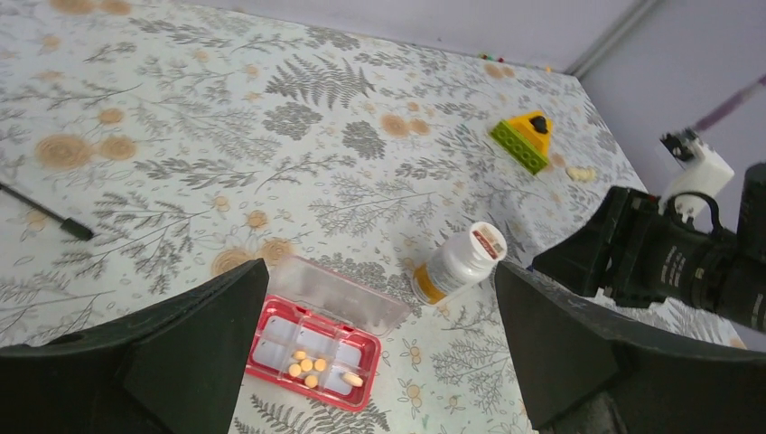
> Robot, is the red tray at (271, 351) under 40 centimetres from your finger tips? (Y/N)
Y.
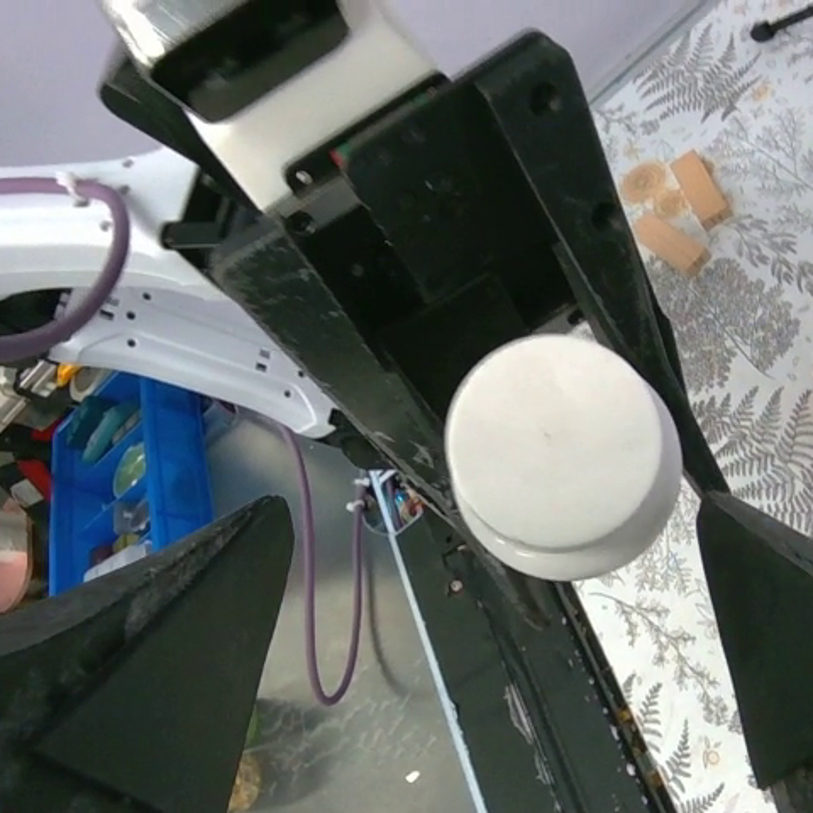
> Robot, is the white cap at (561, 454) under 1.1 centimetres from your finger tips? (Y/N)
N.
